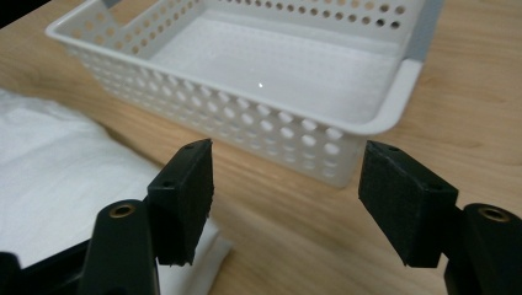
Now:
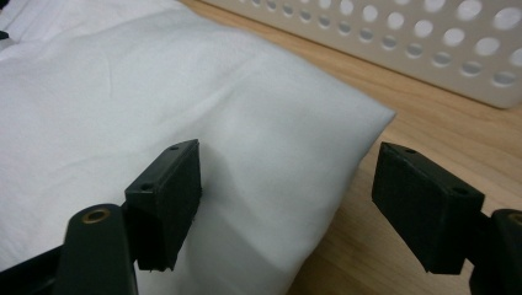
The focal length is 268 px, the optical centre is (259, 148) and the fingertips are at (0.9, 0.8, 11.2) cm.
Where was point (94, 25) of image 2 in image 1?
[1, 155]
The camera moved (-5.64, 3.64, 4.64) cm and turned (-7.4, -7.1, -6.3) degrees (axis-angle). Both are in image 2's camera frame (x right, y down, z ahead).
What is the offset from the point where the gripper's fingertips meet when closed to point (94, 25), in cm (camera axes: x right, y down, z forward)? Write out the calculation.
Same point in image 1: (1, 155)
Lens distortion: small
Corrected for the turn = (1, 155) rotated by (7.4, 7.1, 6.3) degrees = (59, 97)
Parallax in y = 97 − 25 = 72 px
Pixels from centre = 97 − 148 = -51 px
Depth = (focal length × move down − pixels from centre × move ahead) ÷ parallax = (268 × 3.64 − (-51) × 4.64) ÷ 72 = (975.52 − (-236.64)) ÷ 72 = 1212.16 ÷ 72 = 16.8 cm
Right of the camera ≈ -10.5 cm
Down from the camera ≈ -7.8 cm
From the fingertips = (right, down, depth) − fingertips = (-10.5, -7.8, 16.8) − (0.9, 0.8, 11.2) = (-11.4, -8.6, 5.6) cm
Between the fingers? no
